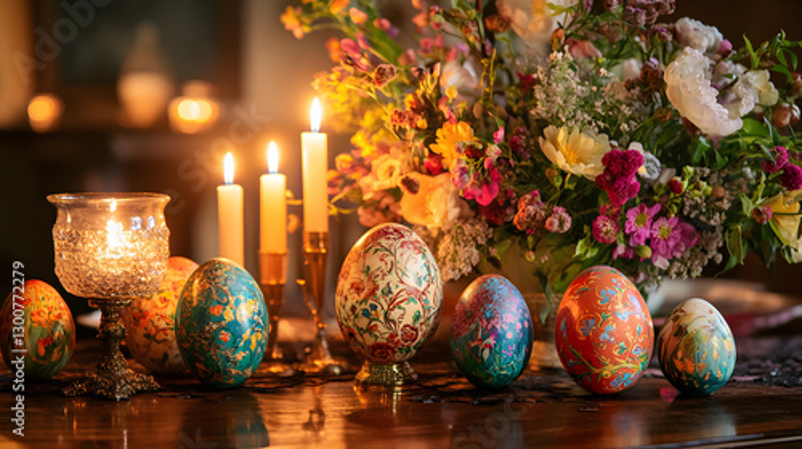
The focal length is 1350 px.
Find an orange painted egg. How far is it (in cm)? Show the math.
Location: (603, 331)
Edge pixels: (597, 266), (610, 392)
Span in the image = √((610 - 597)² + (392 - 266)²) = 127 px
Actual span ≈ 7.6 cm
Depth = focal length · actual span / span in the image = 1350 · 7.6 / 127 = 80.8 cm
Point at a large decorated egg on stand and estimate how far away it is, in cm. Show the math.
Location: (388, 302)
Edge pixels: (384, 384), (393, 223)
Span in the image = √((393 - 384)² + (384 - 223)²) = 161 px
Actual span ≈ 10.0 cm
Depth = focal length · actual span / span in the image = 1350 · 10.0 / 161 = 83.9 cm
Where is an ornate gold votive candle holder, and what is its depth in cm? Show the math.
Location: (111, 271)
Edge pixels: (109, 194), (113, 398)
Span in the image = √((113 - 109)² + (398 - 194)²) = 204 px
Actual span ≈ 12.5 cm
Depth = focal length · actual span / span in the image = 1350 · 12.5 / 204 = 82.7 cm
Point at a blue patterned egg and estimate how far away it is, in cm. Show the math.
Location: (222, 324)
Edge pixels: (218, 258), (225, 387)
Span in the image = √((225 - 218)² + (387 - 258)²) = 129 px
Actual span ≈ 7.9 cm
Depth = focal length · actual span / span in the image = 1350 · 7.9 / 129 = 82.7 cm
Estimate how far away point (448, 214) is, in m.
0.901
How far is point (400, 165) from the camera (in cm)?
92.6
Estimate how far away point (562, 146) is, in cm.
85.5
